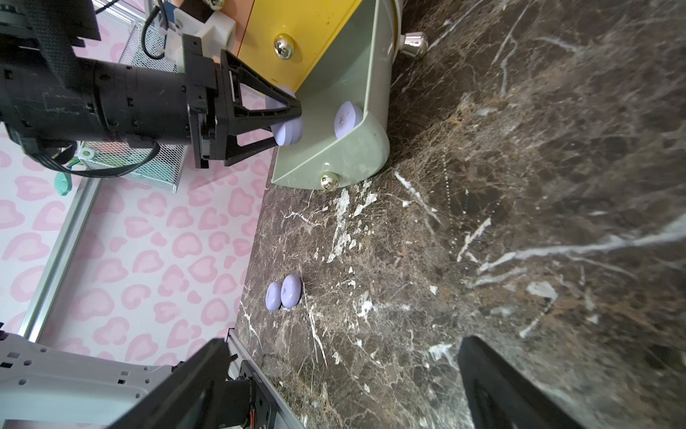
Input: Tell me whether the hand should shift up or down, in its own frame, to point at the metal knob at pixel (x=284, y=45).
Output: In the end effector's frame, the vertical direction toward the metal knob at pixel (x=284, y=45) is up.
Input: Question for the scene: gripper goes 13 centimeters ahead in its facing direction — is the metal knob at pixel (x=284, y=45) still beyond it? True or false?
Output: True
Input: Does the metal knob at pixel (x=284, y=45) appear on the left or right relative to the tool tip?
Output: Compared with the jaws, the metal knob at pixel (x=284, y=45) is off to the left.
